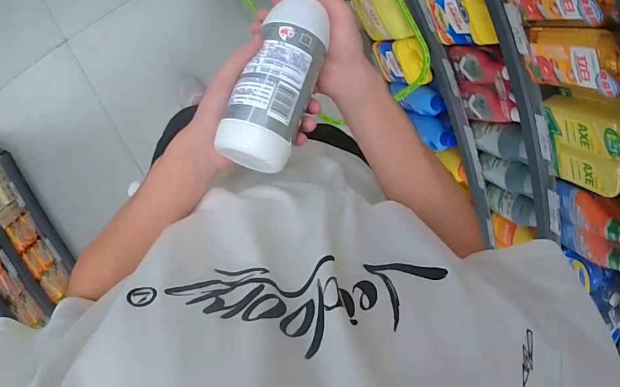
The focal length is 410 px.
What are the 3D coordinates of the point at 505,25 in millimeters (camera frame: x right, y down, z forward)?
(398, -324, 685)

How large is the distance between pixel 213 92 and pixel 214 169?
0.266ft

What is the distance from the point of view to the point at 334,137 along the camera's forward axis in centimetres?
62.8

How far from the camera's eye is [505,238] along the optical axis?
1143mm

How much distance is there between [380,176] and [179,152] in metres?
0.22

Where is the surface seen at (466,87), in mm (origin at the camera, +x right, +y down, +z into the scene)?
(425, -279, 1003)

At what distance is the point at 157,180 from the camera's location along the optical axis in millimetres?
397

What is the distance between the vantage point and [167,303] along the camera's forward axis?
0.795 feet

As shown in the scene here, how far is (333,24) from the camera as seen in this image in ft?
1.31

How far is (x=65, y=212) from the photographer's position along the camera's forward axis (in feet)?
4.43

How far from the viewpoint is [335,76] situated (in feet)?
1.37

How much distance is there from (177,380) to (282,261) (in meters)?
0.13

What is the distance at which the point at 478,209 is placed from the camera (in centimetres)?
125.4

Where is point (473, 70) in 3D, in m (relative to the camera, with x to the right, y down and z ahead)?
(0.421, -0.305, 0.932)

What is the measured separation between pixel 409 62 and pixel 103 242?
1.06 meters

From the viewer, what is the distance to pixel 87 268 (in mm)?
379
